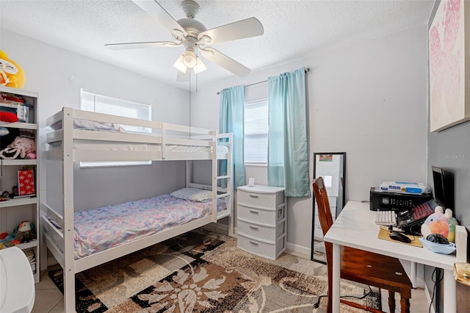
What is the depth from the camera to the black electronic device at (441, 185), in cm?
131.2
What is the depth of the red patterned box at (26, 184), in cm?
201.2
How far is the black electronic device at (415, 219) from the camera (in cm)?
145.1
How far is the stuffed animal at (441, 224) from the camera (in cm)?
114.1
